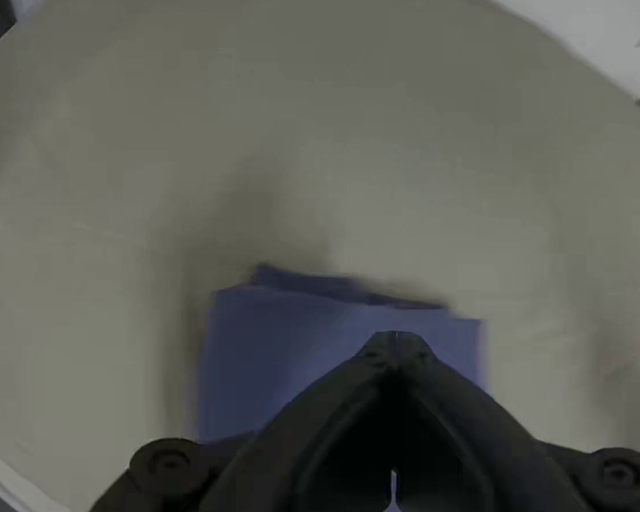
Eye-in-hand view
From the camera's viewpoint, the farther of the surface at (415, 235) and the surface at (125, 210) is the surface at (415, 235).
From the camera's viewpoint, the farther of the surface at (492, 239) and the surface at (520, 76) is the surface at (520, 76).
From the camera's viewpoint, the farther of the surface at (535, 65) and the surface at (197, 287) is the surface at (535, 65).
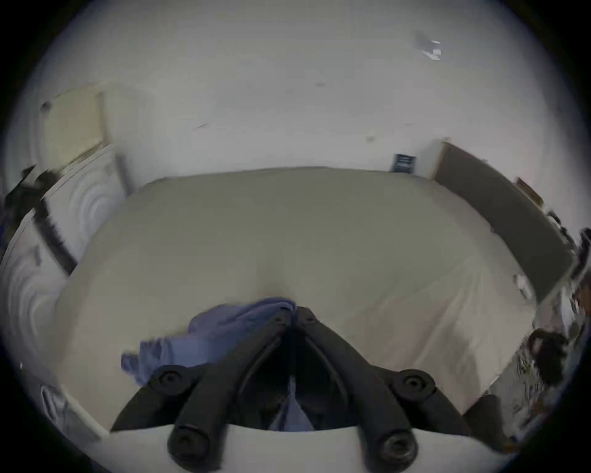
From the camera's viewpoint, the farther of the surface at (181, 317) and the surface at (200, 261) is the surface at (200, 261).
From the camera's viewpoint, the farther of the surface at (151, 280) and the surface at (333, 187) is the surface at (333, 187).
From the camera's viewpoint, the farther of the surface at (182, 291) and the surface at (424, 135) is the surface at (424, 135).
